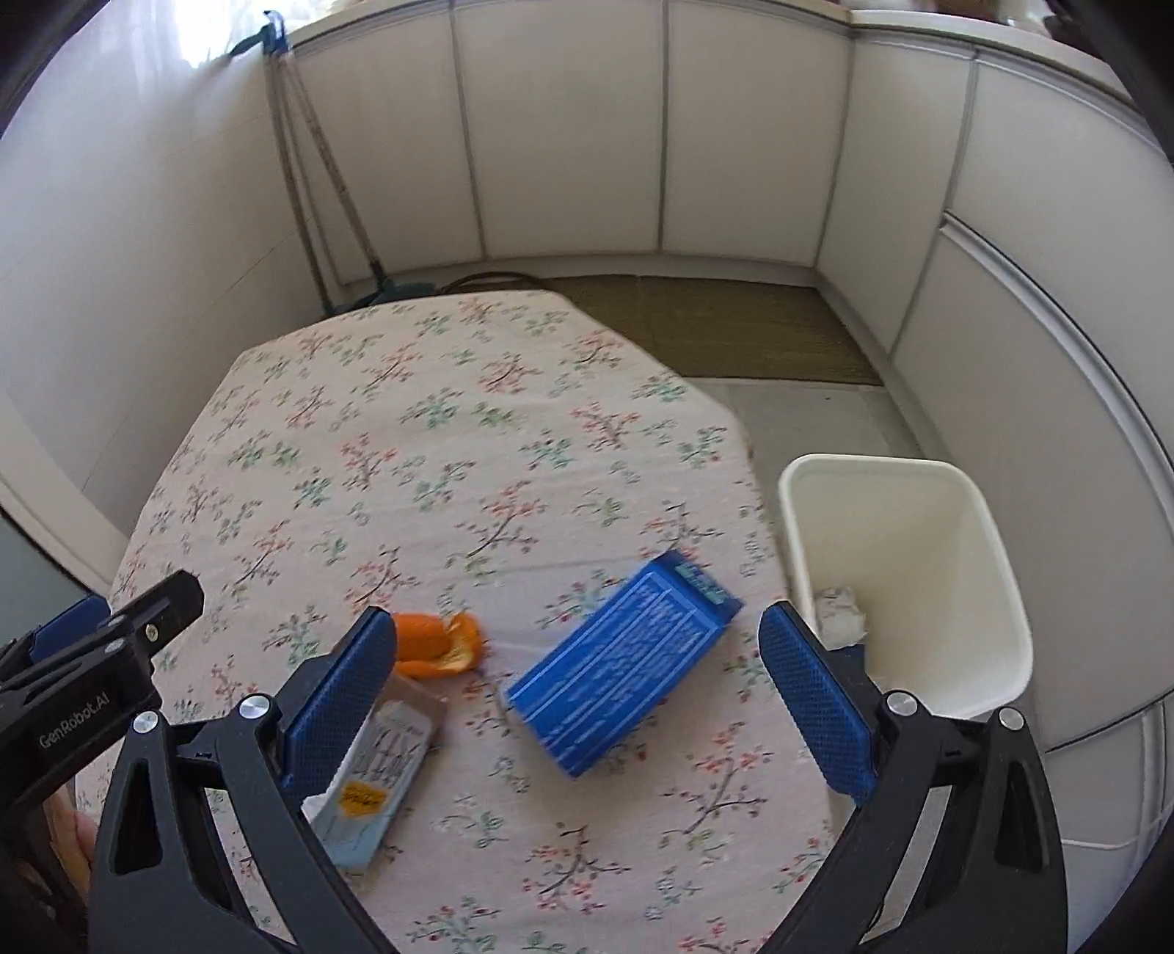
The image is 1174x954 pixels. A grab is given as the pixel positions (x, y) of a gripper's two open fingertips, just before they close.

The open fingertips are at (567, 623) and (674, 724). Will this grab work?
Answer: Yes

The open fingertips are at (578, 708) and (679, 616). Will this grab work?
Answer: No

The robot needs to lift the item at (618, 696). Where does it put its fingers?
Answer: [[583, 616], [682, 707]]

